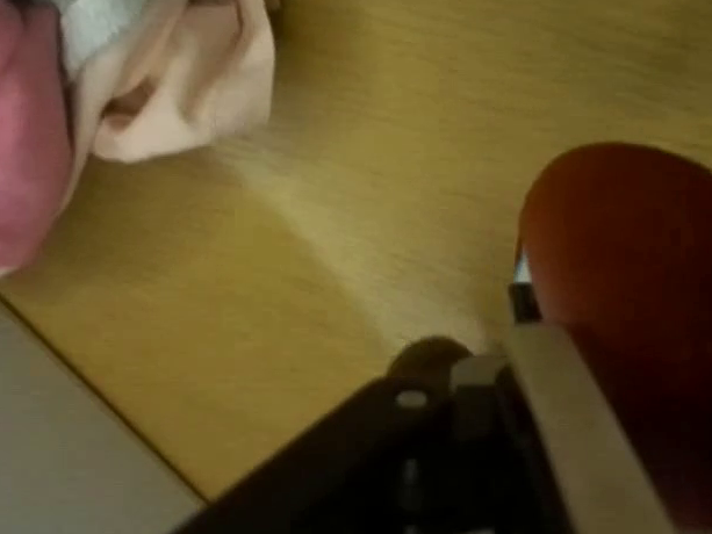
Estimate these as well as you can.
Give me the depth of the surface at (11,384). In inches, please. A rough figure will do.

15 in

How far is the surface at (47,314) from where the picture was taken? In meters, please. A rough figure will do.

0.40 m

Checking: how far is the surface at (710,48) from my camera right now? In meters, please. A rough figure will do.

0.22 m

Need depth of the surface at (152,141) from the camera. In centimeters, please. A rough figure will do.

27 cm

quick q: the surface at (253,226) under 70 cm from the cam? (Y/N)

Y

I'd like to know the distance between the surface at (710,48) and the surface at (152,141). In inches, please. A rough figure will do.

7 in

